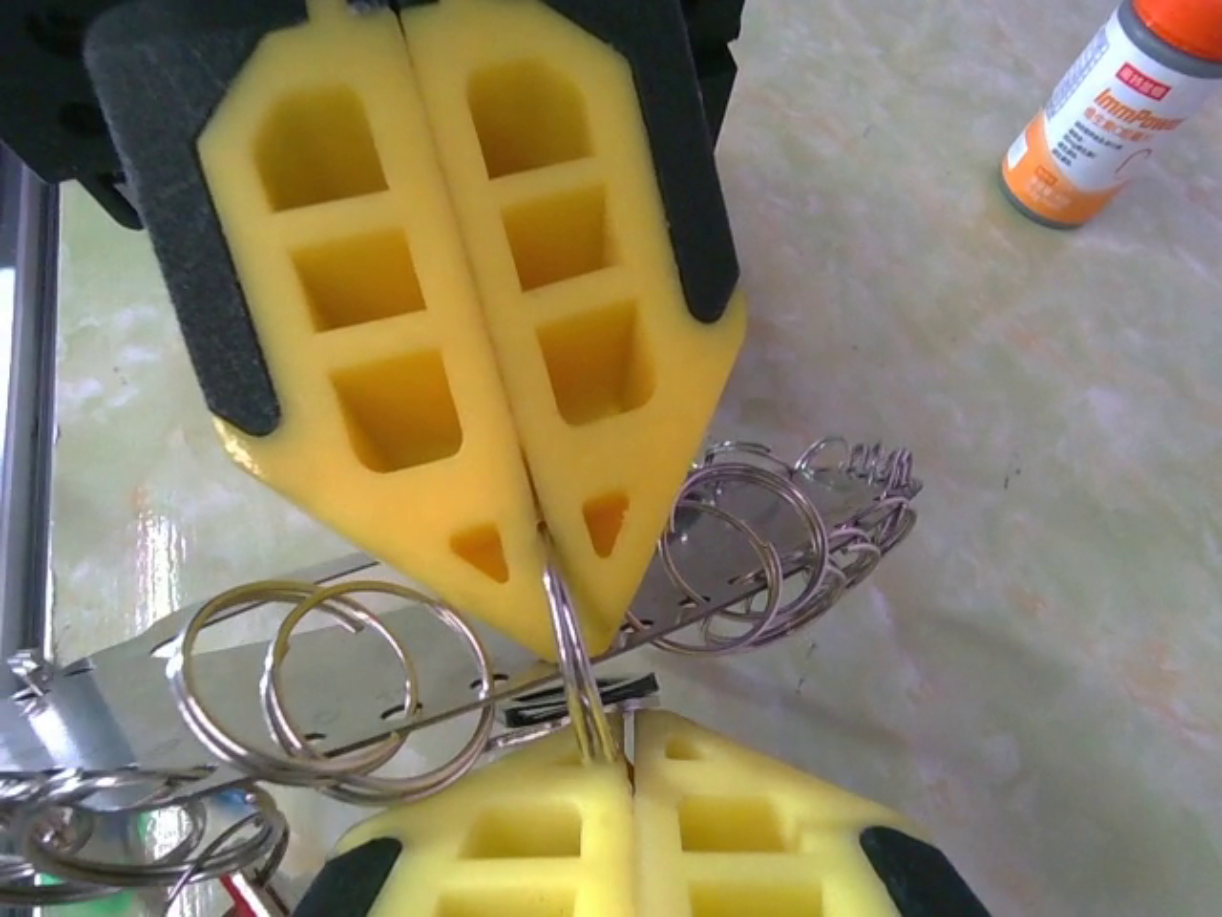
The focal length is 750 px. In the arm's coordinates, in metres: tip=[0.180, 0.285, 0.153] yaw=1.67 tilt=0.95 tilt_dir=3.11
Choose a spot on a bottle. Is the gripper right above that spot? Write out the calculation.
Bottle: at (1148, 71)
Where the gripper would land: (551, 818)
Error right in the picture ~ 0.221 m
Error up in the picture ~ 0.256 m
Picture right, in the arm's axes = (cos(yaw), sin(yaw)) = (cos(1.67), sin(1.67)) = (-0.099, 0.995)
Picture up, in the arm's axes = (-sin(yaw), cos(yaw)) = (-0.995, -0.099)
Move = error right * picture right + error up * picture up = 0.221 * (-0.099, 0.995) + 0.256 * (-0.995, -0.099) = (-0.277, 0.195) m
New position = tip + move = (0.180, 0.285) + (-0.277, 0.195) = (-0.097, 0.480) m
Distance to move = sqrt((-0.277)**2 + 0.195**2) = 0.339 m
Lined up (within 0.02 m)? 0.339 >= 0.02, so no
